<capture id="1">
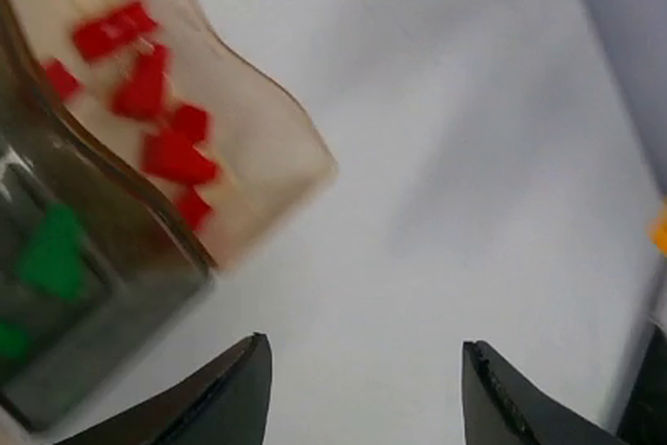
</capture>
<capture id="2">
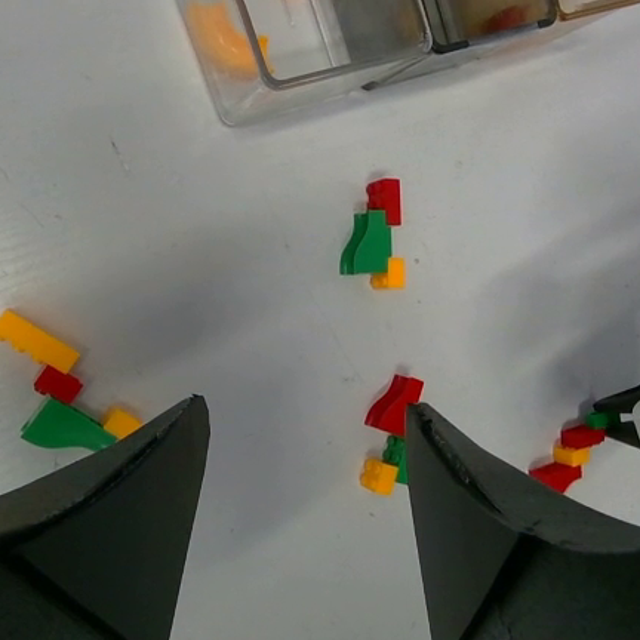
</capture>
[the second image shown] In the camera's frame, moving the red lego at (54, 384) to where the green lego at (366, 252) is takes 12.8 cm right, 6.2 cm up and 6.3 cm forward.
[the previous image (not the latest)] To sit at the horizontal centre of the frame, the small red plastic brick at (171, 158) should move right.
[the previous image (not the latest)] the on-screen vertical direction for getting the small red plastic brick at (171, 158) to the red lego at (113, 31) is up
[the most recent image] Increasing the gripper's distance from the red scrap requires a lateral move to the left.
